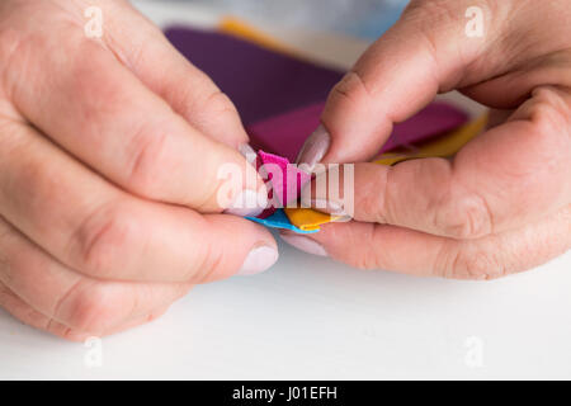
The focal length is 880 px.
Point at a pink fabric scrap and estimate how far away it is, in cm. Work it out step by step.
Location: (282, 180)
Edges: (273, 154), (287, 204)
Size in pixels = sqrt((287 - 273)^2 + (204 - 154)^2) = 52 px
Real size: about 1.5 cm
Distance from the camera = focal length * real size / size in pixels = 880 * 1.5 / 52 = 25.4 cm
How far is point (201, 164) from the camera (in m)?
0.232
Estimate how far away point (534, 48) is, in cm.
26.3
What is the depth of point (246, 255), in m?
0.250
